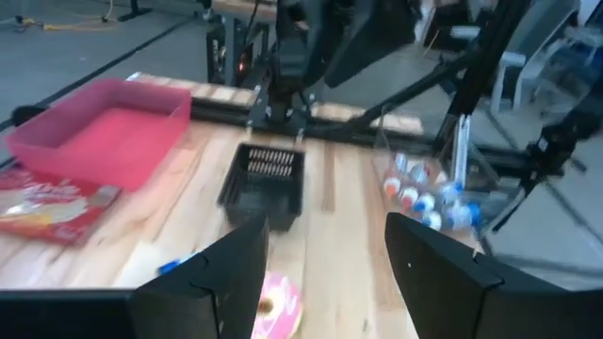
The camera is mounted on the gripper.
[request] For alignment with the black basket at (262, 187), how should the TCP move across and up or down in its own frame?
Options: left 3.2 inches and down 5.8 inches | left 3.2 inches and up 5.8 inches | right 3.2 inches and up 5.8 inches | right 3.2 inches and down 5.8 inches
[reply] left 3.2 inches and down 5.8 inches
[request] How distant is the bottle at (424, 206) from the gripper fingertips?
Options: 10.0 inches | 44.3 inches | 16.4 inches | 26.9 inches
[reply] 16.4 inches
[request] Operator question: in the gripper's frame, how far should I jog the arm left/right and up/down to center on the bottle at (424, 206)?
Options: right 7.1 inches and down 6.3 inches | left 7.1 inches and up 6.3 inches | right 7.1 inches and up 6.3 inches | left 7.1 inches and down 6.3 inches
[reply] right 7.1 inches and down 6.3 inches
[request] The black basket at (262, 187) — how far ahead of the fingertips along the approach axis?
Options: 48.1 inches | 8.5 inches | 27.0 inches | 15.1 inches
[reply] 15.1 inches
